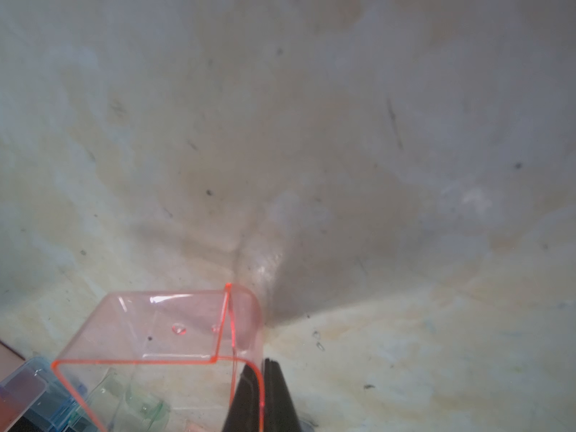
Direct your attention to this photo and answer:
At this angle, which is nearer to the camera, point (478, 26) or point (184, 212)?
point (478, 26)

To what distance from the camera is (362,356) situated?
99mm

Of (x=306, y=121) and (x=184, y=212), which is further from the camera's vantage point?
(x=184, y=212)

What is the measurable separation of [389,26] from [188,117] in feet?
0.167

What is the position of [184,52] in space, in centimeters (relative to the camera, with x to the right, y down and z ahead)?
(-2.6, -3.8, 6.0)

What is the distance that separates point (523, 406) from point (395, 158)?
0.103 meters

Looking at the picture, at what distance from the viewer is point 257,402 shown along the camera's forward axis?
0.228 feet

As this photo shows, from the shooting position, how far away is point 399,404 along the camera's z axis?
4.30 inches

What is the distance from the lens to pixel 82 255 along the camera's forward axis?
10.5 cm

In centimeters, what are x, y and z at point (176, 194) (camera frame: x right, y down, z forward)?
(-3.9, -0.7, 8.0)

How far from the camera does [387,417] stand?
4.57 inches

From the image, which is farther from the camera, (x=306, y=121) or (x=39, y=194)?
(x=39, y=194)

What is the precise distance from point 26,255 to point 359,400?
18.6cm

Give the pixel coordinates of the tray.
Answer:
[166, 336]

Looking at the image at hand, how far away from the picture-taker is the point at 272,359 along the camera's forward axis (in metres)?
0.113

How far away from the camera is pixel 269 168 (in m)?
0.070

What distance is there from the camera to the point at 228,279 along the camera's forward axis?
0.094 m

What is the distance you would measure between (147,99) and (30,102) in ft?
0.151
